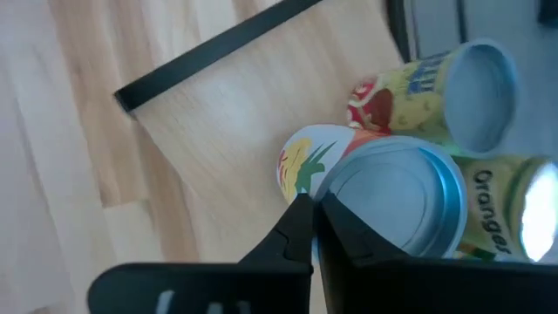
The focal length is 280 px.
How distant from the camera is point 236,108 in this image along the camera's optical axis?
192 millimetres

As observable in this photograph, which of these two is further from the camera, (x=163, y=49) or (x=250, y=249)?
(x=163, y=49)

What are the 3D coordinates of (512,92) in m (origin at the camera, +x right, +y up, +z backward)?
(0.138, 0.040, -0.168)

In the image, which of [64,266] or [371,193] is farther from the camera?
[64,266]

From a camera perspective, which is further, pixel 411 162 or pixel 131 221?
pixel 131 221

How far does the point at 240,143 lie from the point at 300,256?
0.141 meters

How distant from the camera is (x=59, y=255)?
0.900 ft

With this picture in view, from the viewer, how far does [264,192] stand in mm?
202

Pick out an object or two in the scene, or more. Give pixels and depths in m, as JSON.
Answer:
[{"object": "shelf", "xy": [236, 131], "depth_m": 0.192}, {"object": "cans", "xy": [397, 205], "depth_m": 0.126}]

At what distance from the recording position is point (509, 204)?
0.165 meters

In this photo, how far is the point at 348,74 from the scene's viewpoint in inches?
8.90

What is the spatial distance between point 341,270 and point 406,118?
133mm

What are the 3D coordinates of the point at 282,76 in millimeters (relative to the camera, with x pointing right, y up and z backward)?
(1, 59, -204)

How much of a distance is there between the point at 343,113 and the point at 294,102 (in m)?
0.044

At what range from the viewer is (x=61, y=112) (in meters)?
0.271

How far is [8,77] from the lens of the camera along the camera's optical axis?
0.255m

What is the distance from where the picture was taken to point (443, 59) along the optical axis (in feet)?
0.517

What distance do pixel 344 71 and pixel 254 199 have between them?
0.123 meters
